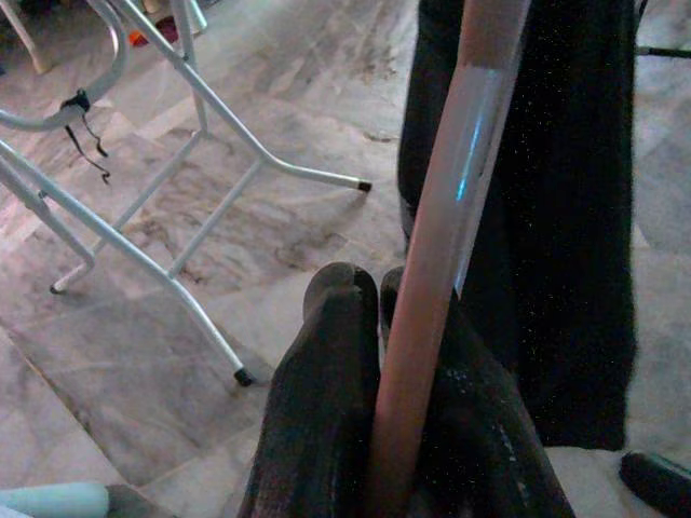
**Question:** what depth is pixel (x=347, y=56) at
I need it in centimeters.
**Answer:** 134.4 cm

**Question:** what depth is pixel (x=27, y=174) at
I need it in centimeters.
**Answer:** 67.9 cm

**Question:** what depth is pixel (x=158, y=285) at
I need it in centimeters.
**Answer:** 99.8 cm

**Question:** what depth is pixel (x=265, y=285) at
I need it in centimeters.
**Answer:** 93.4 cm

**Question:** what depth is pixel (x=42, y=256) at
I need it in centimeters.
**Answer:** 114.3 cm

